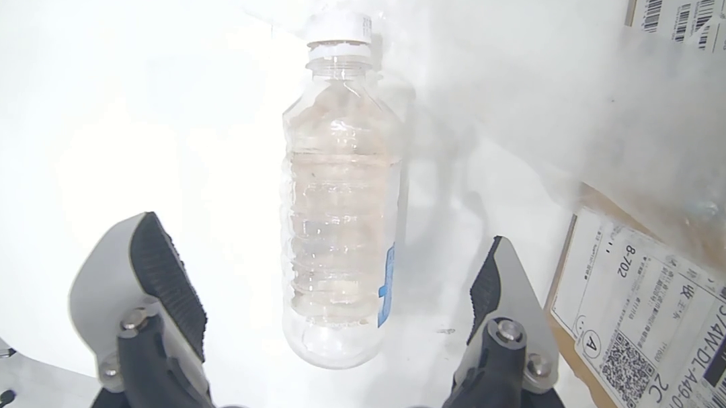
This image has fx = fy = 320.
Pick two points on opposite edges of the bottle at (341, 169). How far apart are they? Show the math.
True span ≈ 17.4 cm
Edge pixels: (341, 13), (341, 368)
Span in pixels = 368 - 13 = 355 px
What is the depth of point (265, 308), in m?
0.252
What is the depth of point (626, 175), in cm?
15.5
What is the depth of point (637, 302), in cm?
13.9
